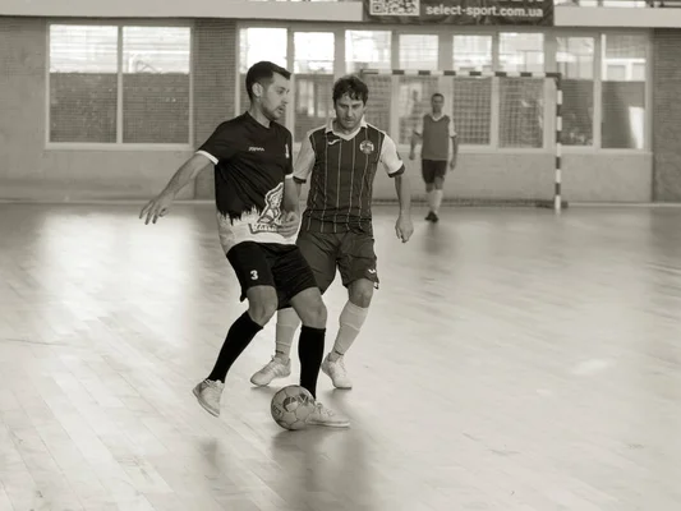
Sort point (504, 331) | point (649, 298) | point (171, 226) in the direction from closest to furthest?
1. point (504, 331)
2. point (649, 298)
3. point (171, 226)

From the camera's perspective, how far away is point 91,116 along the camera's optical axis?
30193 millimetres

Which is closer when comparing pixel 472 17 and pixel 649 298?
pixel 649 298

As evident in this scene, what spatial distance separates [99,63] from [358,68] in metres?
4.92

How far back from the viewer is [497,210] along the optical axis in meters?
28.7

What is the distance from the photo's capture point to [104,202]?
29.2 metres

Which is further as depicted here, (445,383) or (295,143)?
(295,143)

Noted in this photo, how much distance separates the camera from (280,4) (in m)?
29.5

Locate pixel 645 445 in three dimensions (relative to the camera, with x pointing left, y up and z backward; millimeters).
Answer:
(-1394, -866, -7290)

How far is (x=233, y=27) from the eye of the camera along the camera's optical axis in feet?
98.5

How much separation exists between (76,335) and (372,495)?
524cm

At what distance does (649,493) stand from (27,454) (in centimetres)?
267

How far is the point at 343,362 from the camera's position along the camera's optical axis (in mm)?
9664

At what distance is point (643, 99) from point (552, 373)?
22.6 metres

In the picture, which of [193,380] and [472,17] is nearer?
[193,380]

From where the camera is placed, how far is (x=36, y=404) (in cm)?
828

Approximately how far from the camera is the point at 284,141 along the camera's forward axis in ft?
26.4

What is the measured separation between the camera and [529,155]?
30.7 meters

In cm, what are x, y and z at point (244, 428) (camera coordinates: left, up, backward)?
(46, -84, -773)

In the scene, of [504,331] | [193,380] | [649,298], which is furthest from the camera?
[649,298]

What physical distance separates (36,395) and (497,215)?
19.0 metres

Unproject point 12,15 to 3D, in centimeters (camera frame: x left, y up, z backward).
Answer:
(606, 442, -2960)

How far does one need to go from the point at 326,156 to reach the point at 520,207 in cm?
2056
